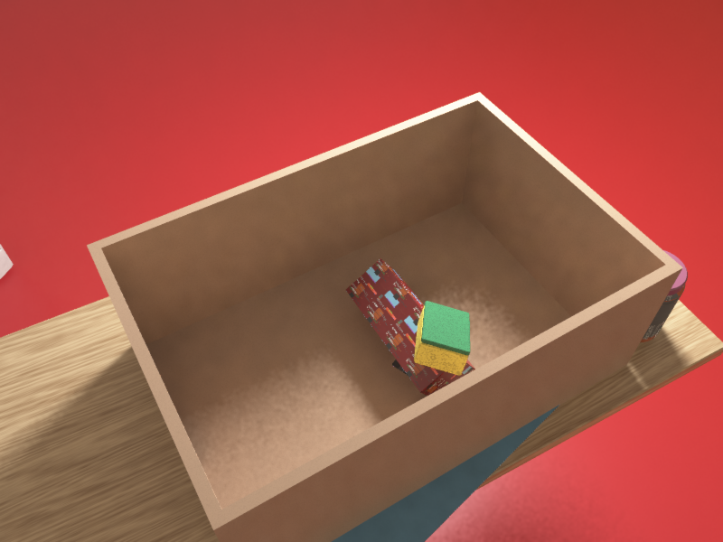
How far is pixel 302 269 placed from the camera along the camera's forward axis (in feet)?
3.495

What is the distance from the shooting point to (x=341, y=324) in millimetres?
1013

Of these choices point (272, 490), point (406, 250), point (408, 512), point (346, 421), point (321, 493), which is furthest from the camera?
point (406, 250)

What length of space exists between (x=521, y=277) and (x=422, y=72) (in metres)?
1.941

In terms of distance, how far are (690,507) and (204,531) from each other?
1.338 metres

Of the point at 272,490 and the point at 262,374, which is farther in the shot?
the point at 262,374

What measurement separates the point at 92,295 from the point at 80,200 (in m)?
0.440

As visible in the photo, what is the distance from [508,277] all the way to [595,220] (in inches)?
8.40

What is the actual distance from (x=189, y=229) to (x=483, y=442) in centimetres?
47.0

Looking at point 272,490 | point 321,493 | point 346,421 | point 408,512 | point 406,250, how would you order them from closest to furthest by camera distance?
point 272,490 < point 321,493 < point 408,512 < point 346,421 < point 406,250

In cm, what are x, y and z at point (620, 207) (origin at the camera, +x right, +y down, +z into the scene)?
(89.2, -21.9, 231.7)

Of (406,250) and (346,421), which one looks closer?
(346,421)

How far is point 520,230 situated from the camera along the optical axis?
1.048m

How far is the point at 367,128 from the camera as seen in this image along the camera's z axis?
8.493 feet

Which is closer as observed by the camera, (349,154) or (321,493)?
(321,493)

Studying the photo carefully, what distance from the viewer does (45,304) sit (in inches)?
81.29

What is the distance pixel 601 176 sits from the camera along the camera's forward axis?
7.920 feet

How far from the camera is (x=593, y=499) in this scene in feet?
5.499

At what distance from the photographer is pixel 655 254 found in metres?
0.813

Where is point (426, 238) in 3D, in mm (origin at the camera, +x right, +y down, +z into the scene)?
(108, -53, 1121)

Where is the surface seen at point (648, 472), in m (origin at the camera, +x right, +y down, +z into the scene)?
(0.734, 0.516, 1.720)

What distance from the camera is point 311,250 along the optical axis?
104.4 cm

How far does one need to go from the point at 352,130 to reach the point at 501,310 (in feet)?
5.525
